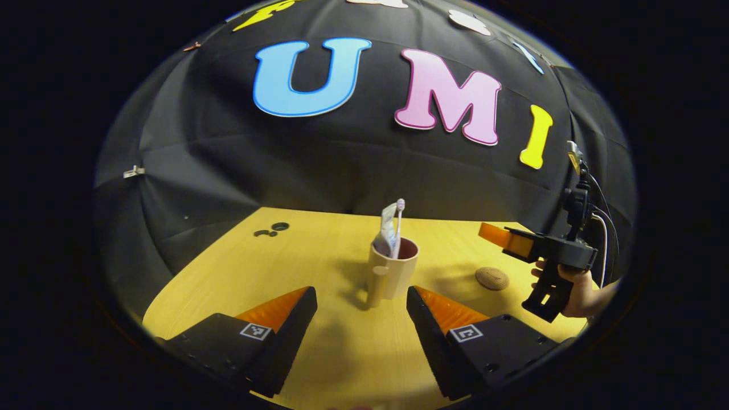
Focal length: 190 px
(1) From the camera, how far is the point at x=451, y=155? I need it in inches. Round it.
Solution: 18 in
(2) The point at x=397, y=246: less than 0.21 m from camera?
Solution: nope
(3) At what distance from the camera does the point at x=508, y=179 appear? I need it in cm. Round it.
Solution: 49 cm
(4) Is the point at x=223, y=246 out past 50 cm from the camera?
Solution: nope
